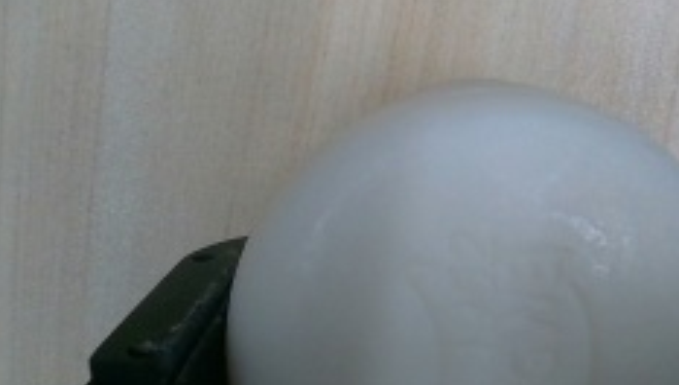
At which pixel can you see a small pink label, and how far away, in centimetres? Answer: The camera can't see the small pink label from here.
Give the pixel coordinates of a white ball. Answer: (491, 339)
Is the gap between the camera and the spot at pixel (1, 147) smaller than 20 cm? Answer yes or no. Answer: Yes.
